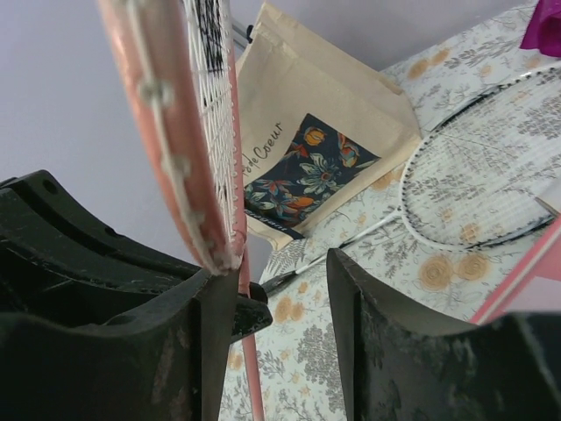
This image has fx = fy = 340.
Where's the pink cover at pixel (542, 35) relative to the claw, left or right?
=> Right
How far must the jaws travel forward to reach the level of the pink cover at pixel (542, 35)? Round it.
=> Roughly 27 centimetres
